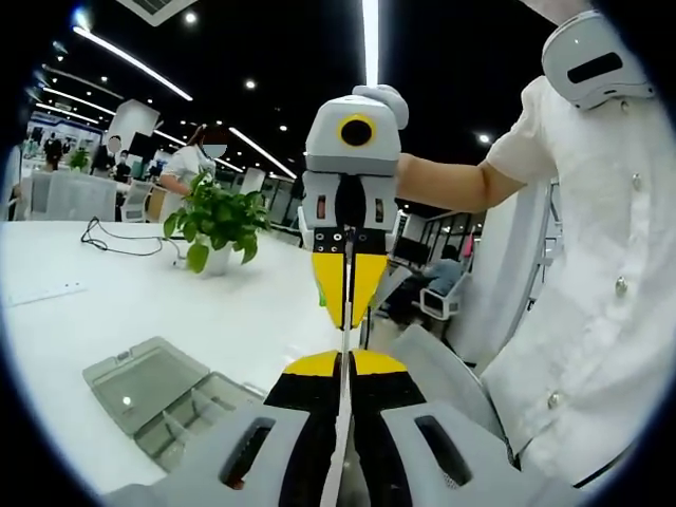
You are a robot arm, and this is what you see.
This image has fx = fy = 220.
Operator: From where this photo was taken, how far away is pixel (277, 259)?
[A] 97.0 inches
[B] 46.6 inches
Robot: [B] 46.6 inches
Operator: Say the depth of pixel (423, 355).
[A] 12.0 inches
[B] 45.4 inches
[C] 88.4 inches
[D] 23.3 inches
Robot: [A] 12.0 inches
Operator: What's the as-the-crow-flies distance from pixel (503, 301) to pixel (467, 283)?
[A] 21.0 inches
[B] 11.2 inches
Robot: [A] 21.0 inches
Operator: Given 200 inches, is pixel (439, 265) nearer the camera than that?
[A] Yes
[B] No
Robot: [A] Yes
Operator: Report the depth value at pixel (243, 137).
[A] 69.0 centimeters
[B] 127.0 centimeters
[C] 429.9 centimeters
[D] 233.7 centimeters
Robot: [C] 429.9 centimeters
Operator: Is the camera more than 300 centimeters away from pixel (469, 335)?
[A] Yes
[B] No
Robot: [B] No
